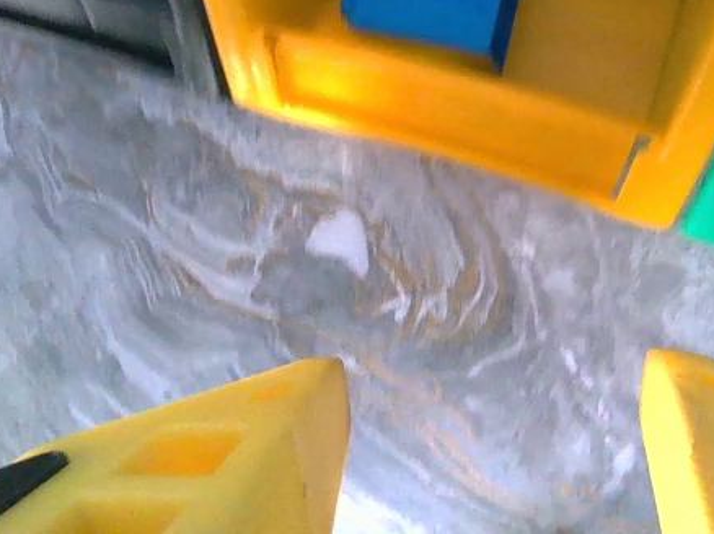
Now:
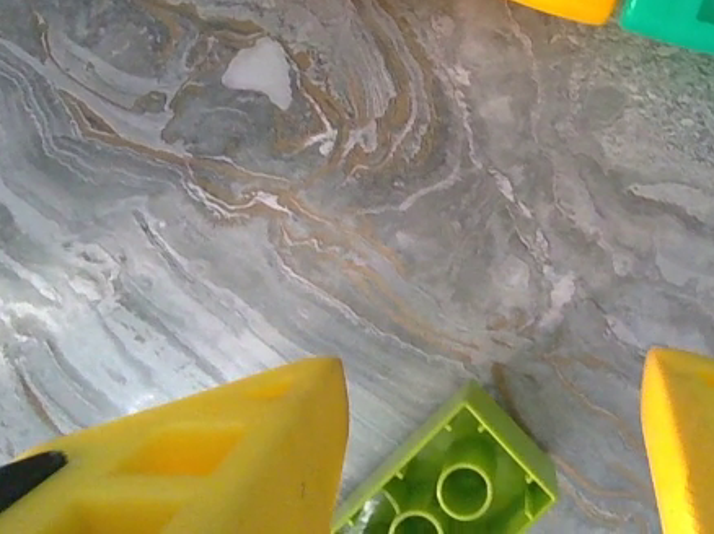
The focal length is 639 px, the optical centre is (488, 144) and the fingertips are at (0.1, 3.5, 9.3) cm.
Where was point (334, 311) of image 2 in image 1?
[408, 469]
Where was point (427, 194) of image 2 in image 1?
[495, 362]
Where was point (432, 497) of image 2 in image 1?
out of view
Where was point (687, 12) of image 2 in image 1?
out of view
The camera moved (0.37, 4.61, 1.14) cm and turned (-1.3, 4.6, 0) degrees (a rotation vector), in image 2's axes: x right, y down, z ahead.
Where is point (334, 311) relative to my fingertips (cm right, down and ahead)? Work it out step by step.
In image 1: (408, 469)
Lens distortion: small
Corrected for the turn = (408, 469) rotated by (1.3, -4.6, 0) degrees = (356, 455)
Parallax in y = 455 - 311 = 144 px
Pixels from centre = 455 - 144 = 311 px
Depth = (focal length × move down - pixels from centre × move ahead) / parallax = (639 × 4.61 - 311 × 1.14) / 144 = (2945.79 - 354.54) / 144 = 2591.25 / 144 = 18.0 cm
Right of the camera = (x - centre x) × depth / focal length = (334 - 488) × 18.0 / 639 = -4.3 cm
Down from the camera = (y - centre y) × depth / focal length = (311 - 144) × 18.0 / 639 = 4.7 cm
From the fingertips = (right, down, depth) - fingertips = (-4.3, 4.7, 18.0) - (0.1, 3.5, 9.3) = (-4.4, 1.2, 8.7) cm
Between the fingers? no
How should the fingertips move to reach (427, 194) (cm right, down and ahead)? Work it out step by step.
In image 1: (495, 362)
Lens distortion: small
Corrected for the turn = (495, 362) rotated by (1.3, -4.6, 0) degrees = (444, 346)
Parallax in y = 346 - 194 = 152 px
Pixels from centre = 346 - 144 = 202 px
Depth = (focal length × move down - pixels from centre × move ahead) / parallax = (639 × 4.61 - 202 × 1.14) / 152 = (2945.79 - 230.28) / 152 = 2715.51 / 152 = 17.9 cm
Right of the camera = (x - centre x) × depth / focal length = (427 - 488) × 17.9 / 639 = -1.7 cm
Down from the camera = (y - centre y) × depth / focal length = (194 - 144) × 17.9 / 639 = 1.4 cm
From the fingertips = (right, down, depth) - fingertips = (-1.7, 1.4, 17.9) - (0.1, 3.5, 9.3) = (-1.8, -2.1, 8.6) cm
Between the fingers? no
